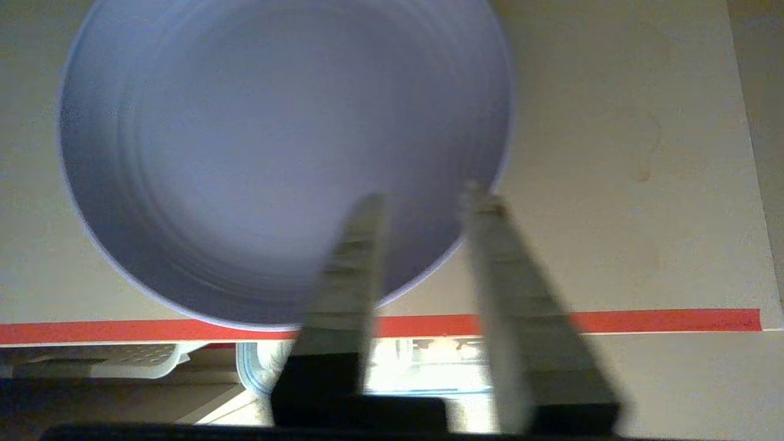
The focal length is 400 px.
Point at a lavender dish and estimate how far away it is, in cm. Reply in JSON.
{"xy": [275, 153], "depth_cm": 19.7}
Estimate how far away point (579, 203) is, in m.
0.19
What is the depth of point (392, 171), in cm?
19.4
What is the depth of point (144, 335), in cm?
18.4
